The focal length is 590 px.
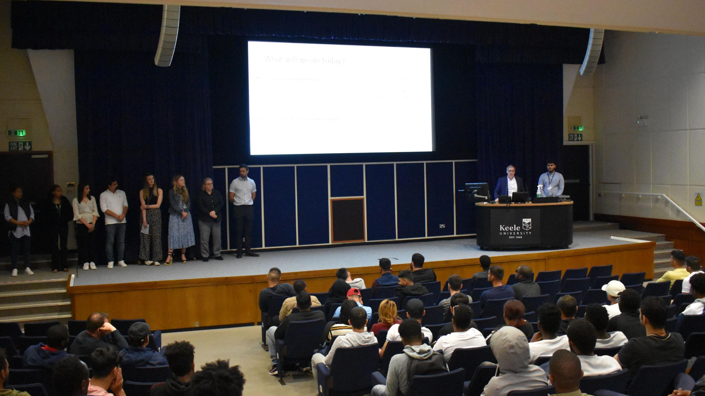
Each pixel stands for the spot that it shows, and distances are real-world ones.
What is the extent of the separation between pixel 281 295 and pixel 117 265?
410 cm

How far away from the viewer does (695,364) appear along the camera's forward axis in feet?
11.6

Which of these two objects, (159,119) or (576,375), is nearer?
(576,375)

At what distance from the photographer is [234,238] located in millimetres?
10336

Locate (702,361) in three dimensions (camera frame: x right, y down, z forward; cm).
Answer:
(208, 97, 354)

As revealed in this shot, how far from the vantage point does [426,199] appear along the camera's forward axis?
456 inches

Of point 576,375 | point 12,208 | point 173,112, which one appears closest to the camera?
point 576,375

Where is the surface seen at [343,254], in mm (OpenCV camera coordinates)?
(-159, 948, 9984)

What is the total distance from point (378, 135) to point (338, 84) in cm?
119

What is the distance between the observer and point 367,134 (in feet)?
35.7

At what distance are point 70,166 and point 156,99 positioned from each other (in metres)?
1.74

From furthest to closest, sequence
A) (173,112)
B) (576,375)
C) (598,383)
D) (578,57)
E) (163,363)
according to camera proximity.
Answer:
(578,57), (173,112), (163,363), (598,383), (576,375)

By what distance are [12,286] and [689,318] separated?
7.74m

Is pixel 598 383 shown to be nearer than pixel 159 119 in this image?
Yes

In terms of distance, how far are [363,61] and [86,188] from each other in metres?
5.17

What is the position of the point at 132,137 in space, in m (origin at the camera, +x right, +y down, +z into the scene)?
(-3.50, -0.97, 9.48)

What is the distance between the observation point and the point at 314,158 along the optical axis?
10.8 meters

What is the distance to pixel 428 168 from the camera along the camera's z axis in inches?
456

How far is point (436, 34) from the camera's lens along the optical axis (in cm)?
1073

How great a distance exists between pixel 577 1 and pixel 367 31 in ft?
15.4

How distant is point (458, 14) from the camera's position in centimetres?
612

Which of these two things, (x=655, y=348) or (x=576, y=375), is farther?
(x=655, y=348)

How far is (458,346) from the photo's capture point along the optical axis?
4.07m
